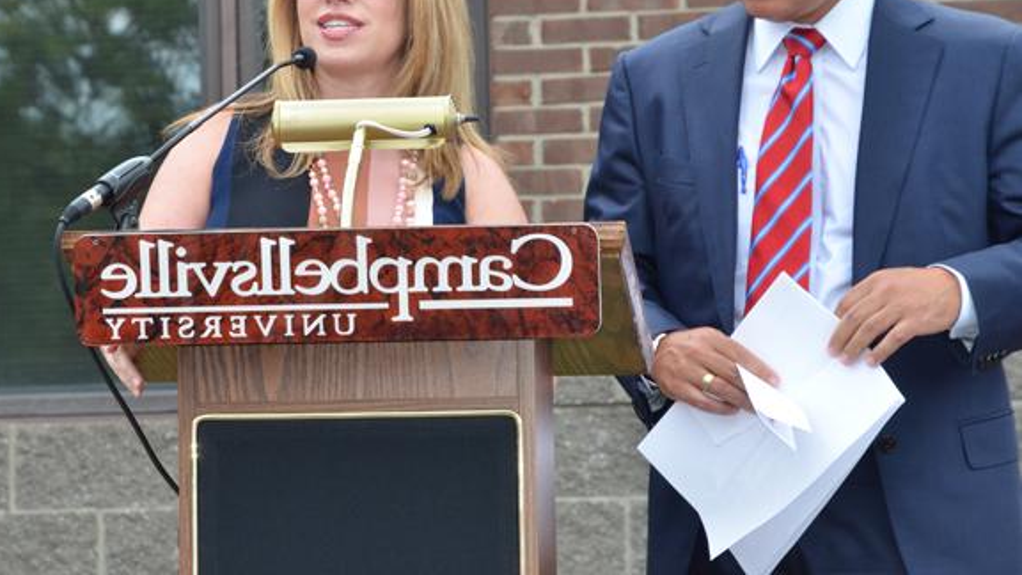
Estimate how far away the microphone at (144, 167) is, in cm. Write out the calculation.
Edge pixels: (57, 233), (313, 51)
Actual size across the view ≈ 44.7 cm
Apparent size = √((313 - 57)² + (233 - 51)²) = 314 px
Focal length ≈ 3120 px
Distance from the camera = focal length × actual size / apparent size = 3120 × 44.7 / 314 = 444.2 cm
